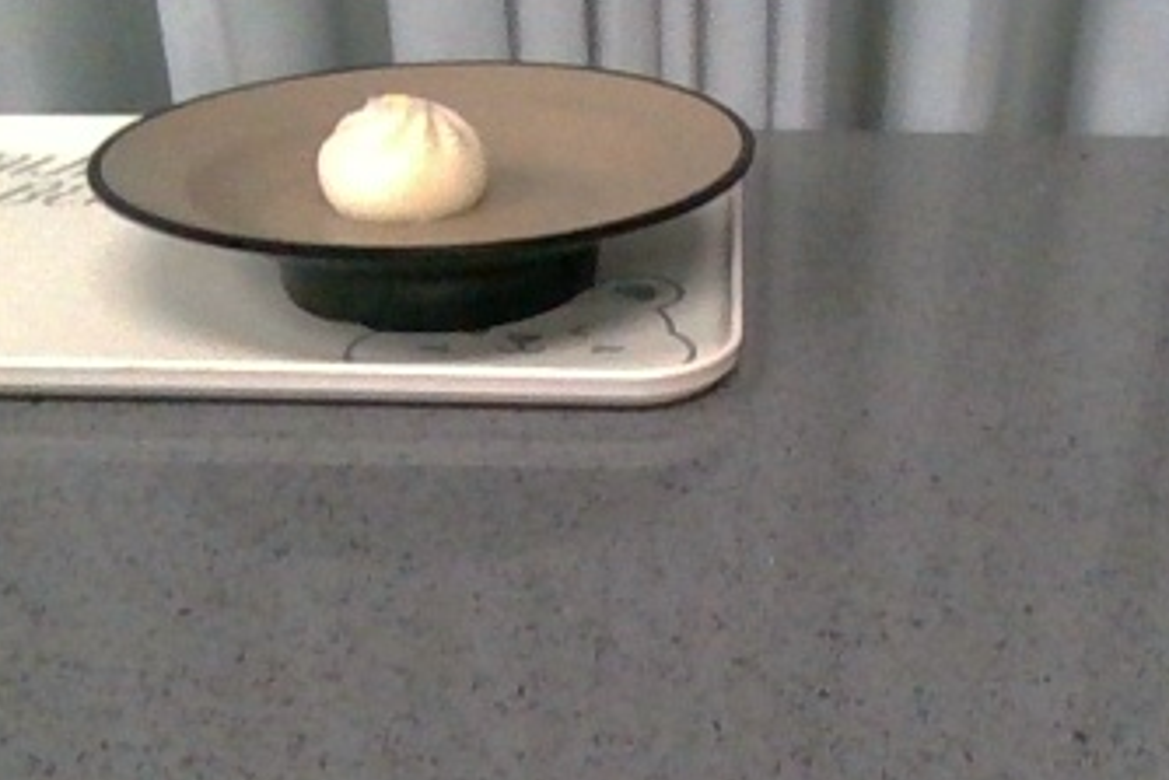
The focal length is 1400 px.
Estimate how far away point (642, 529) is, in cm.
36.2
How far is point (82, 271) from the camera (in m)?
0.508
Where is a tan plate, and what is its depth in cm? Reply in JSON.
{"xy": [600, 155], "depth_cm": 53.6}
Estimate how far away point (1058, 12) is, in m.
0.682
